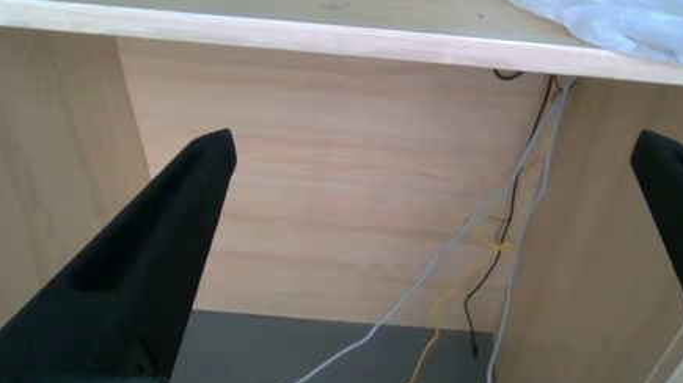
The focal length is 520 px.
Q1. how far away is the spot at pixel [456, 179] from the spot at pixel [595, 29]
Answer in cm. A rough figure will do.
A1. 60 cm or so.

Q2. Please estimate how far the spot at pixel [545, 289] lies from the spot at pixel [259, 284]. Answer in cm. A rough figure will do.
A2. About 59 cm.

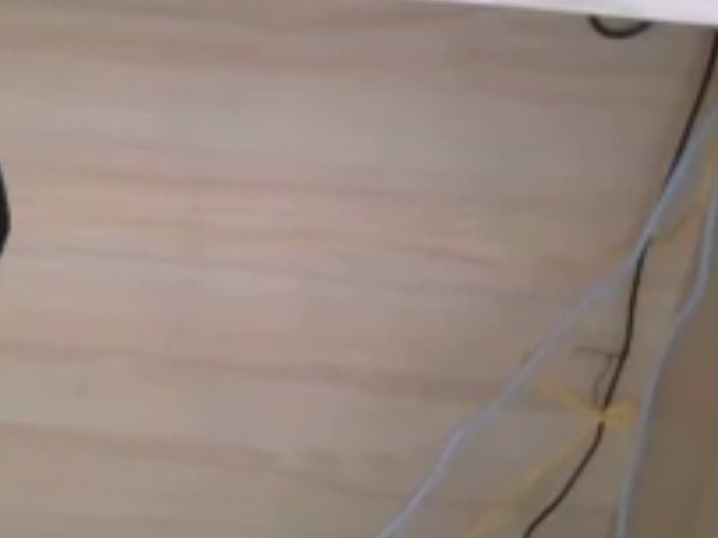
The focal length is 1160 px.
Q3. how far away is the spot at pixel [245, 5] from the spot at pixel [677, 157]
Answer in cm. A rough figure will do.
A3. 32 cm or so.

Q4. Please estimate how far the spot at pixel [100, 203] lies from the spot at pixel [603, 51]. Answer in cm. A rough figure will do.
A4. About 38 cm.

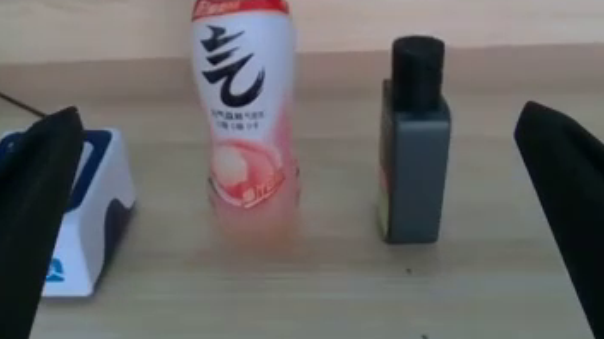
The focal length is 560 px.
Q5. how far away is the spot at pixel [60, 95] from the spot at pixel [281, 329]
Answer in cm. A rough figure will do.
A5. 42 cm or so.

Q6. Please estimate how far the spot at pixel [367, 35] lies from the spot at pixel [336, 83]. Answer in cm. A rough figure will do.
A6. About 9 cm.

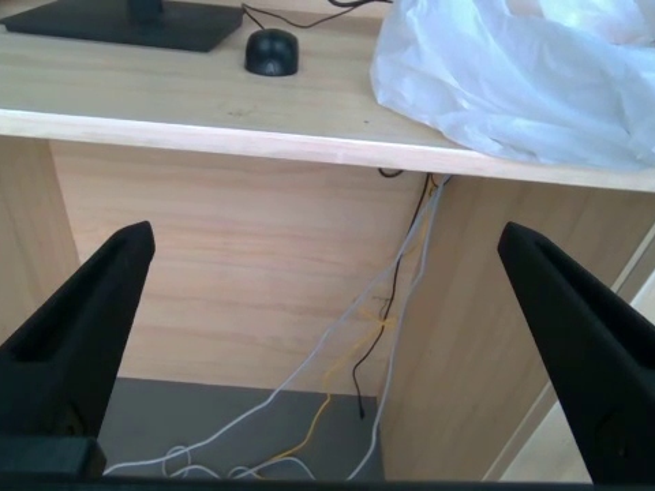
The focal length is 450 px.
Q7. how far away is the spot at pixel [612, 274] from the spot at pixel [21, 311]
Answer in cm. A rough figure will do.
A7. 84 cm or so.

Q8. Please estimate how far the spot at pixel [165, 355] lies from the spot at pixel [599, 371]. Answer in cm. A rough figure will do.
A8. About 108 cm.

